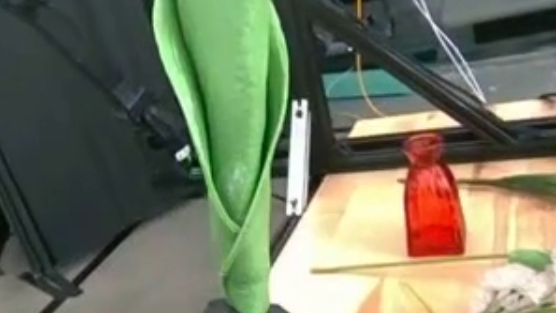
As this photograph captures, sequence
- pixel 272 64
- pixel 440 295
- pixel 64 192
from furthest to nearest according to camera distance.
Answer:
pixel 64 192, pixel 440 295, pixel 272 64

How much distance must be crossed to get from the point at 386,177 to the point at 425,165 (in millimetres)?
191

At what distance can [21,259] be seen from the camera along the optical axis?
2.749 metres

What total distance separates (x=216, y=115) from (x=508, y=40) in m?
1.157

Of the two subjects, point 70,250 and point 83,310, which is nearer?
point 83,310

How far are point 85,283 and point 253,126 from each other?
2.549 metres

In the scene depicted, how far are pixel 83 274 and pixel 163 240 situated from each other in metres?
0.382

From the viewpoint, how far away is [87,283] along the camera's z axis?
2.450m

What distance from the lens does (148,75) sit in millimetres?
2777

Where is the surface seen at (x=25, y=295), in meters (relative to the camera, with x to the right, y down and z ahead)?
(-1.099, 0.600, 2.493)

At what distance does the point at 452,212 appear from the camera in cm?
59.1

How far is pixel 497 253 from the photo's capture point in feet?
1.907

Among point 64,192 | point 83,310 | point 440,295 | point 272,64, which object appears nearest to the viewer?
point 272,64

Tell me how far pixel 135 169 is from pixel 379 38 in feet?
7.195

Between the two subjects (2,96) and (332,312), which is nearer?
(332,312)

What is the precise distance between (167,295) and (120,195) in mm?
709

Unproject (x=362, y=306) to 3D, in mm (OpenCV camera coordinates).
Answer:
(75, 136, 551)

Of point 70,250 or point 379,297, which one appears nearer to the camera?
point 379,297

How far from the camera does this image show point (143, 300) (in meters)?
2.220

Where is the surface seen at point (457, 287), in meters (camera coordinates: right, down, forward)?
(0.155, 0.116, 0.546)

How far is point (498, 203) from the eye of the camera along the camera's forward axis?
661mm

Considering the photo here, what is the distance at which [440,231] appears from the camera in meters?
0.593

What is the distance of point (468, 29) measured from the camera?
3.834 feet
